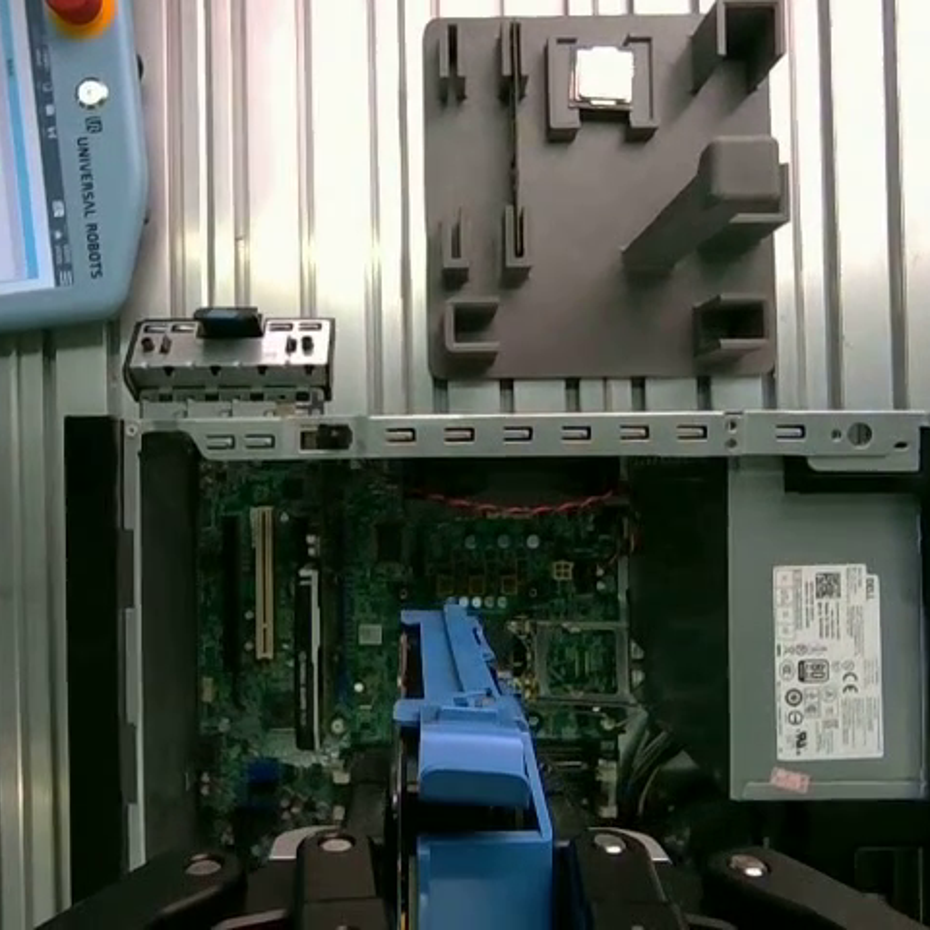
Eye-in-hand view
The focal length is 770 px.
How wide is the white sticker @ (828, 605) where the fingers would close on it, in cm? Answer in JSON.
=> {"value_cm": 4.3}
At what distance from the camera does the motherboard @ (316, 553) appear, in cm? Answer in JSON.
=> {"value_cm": 38.0}
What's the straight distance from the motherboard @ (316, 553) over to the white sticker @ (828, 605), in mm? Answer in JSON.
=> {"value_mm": 227}
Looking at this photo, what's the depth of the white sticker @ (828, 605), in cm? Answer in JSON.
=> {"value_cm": 30.3}
